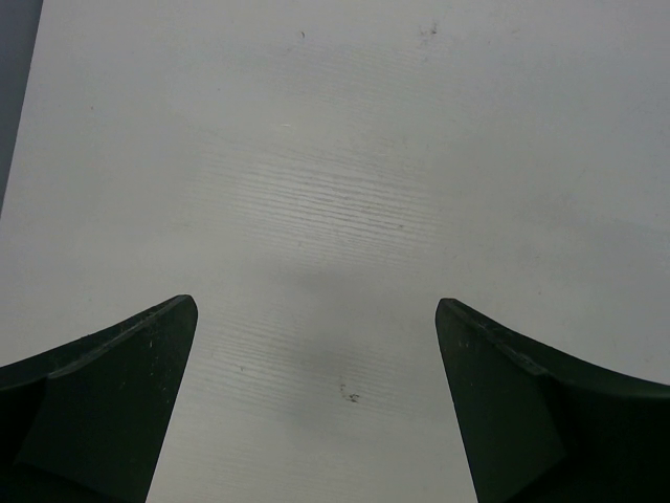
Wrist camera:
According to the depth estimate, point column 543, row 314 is 297 millimeters from the camera.
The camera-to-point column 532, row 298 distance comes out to 297 millimeters.
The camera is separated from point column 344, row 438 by 299 millimeters.
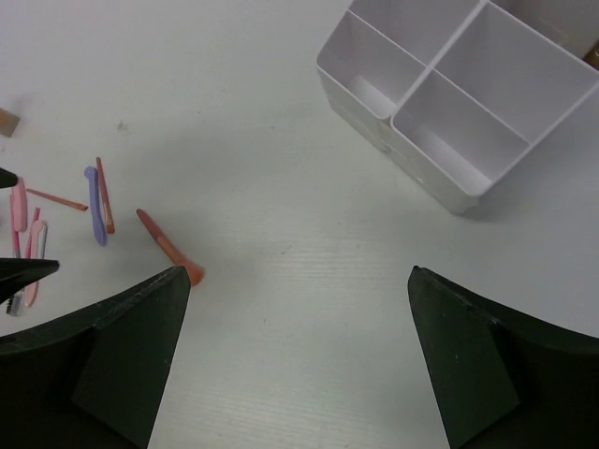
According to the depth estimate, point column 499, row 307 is 97 millimeters from the camera.
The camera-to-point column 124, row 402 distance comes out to 96 millimeters.
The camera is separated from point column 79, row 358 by 78 millimeters.
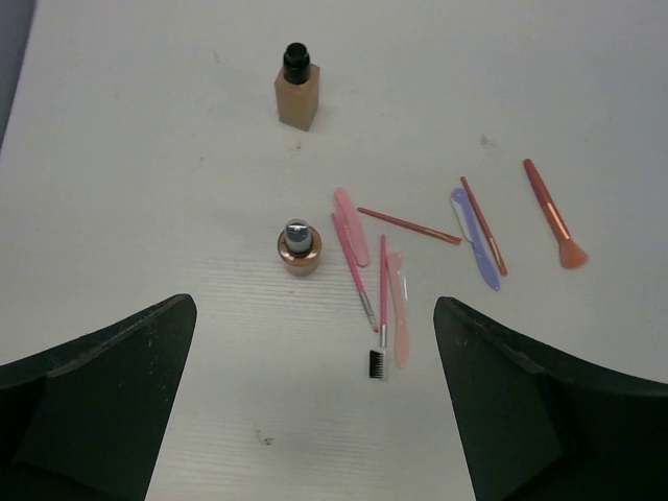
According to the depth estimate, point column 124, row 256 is 374 millimeters from the camera.
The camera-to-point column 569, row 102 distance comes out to 430 millimeters.
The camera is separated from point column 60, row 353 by 89 millimeters.
